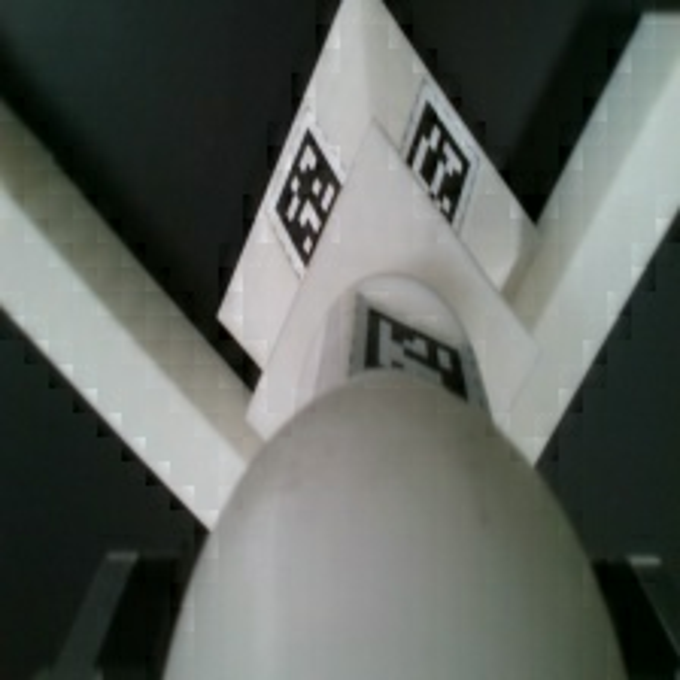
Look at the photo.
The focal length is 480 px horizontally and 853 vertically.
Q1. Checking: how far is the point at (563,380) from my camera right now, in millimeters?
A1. 161 mm

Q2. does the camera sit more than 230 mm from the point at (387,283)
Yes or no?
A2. no

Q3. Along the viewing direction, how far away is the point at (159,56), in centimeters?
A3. 16.9 cm

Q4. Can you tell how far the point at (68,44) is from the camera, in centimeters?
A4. 16.7 cm

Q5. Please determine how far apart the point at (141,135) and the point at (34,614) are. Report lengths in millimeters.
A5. 134 mm

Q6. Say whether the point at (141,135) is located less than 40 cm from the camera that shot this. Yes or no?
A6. yes

